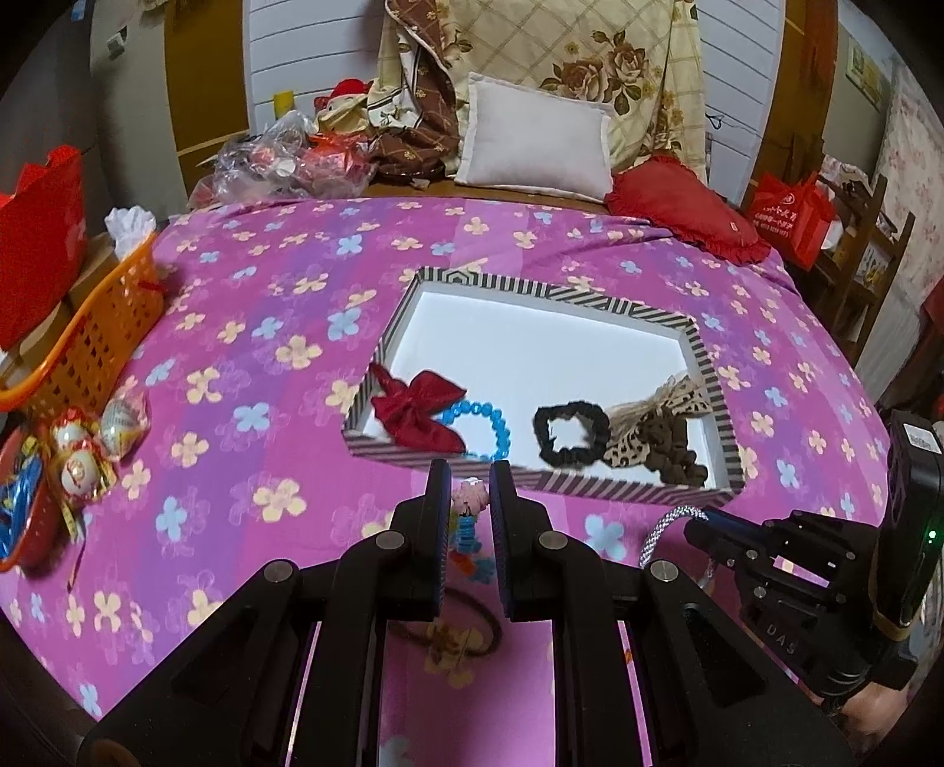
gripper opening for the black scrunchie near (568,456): 5.9 centimetres
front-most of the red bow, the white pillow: the red bow
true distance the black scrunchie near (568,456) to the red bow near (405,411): 12.7 centimetres
